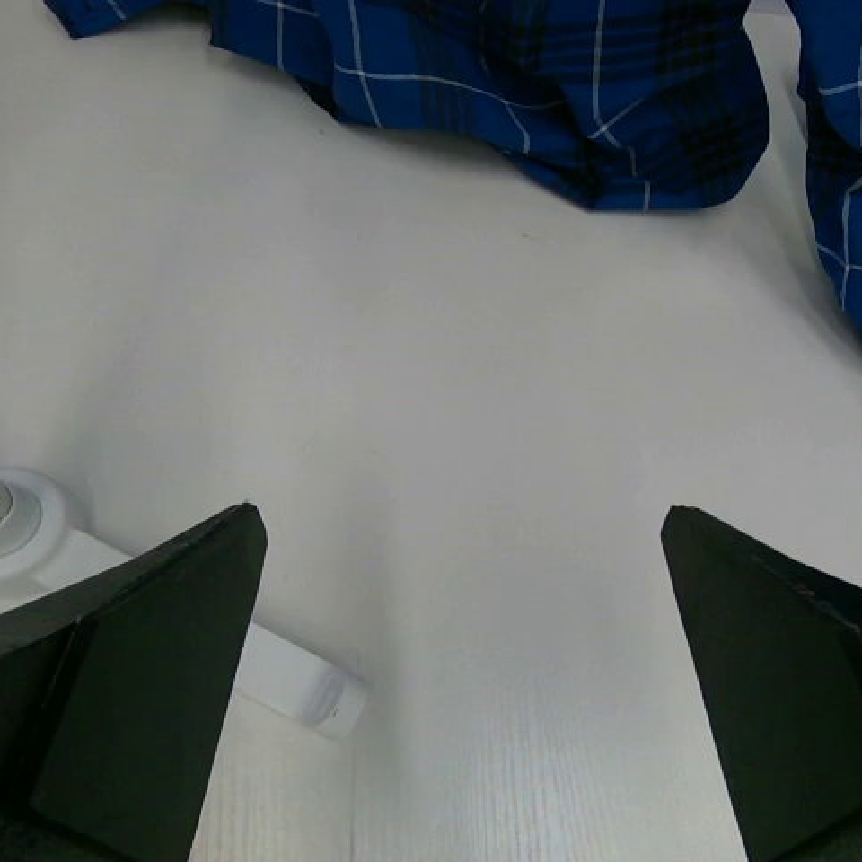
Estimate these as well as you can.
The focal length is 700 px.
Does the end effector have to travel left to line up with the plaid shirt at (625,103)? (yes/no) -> No
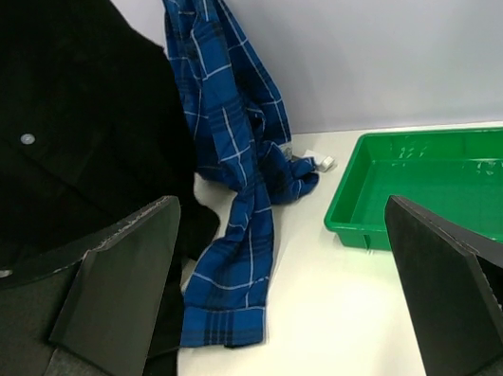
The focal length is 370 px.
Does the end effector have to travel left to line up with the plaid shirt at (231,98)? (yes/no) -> Yes
